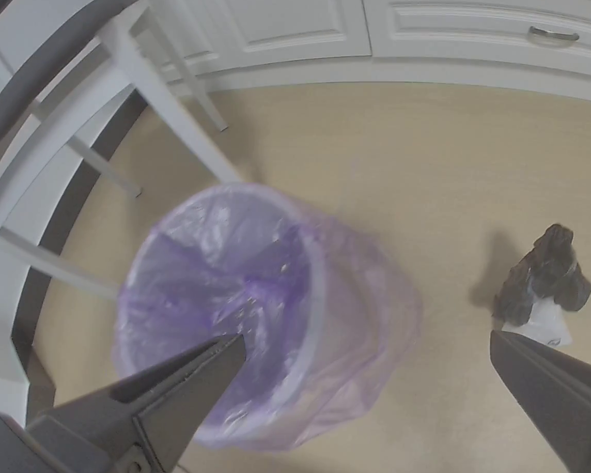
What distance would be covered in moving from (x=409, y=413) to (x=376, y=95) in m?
0.657

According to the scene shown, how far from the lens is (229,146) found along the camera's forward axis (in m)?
0.699

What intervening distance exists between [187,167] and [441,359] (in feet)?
2.439

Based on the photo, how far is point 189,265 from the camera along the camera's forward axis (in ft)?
1.029

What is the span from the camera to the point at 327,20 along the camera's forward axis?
19.08 inches

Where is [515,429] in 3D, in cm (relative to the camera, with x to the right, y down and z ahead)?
(28.1, 28.6, 24.9)

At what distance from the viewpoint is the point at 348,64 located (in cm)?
58.1

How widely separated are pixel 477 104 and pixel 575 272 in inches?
18.42

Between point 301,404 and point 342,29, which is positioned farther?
point 342,29

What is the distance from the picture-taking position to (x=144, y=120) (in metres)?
0.995

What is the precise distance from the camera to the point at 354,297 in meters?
0.213

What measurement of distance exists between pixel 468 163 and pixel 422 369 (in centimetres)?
37.5

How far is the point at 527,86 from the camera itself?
0.405 m

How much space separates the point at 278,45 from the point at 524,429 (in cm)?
91.8

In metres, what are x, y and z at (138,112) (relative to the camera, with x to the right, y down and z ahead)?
(-0.695, -0.494, 1.031)

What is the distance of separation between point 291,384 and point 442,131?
1.744 ft

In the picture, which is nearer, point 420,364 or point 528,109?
point 420,364

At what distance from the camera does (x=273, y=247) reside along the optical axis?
0.844 feet

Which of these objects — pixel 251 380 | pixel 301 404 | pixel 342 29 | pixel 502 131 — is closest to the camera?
pixel 301 404

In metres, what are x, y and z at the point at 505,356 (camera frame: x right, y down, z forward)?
(0.068, 0.044, 0.069)

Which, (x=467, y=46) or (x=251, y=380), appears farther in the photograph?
(x=467, y=46)

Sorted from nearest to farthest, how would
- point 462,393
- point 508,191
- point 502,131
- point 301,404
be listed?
point 301,404, point 462,393, point 508,191, point 502,131

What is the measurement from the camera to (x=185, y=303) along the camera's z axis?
313 mm
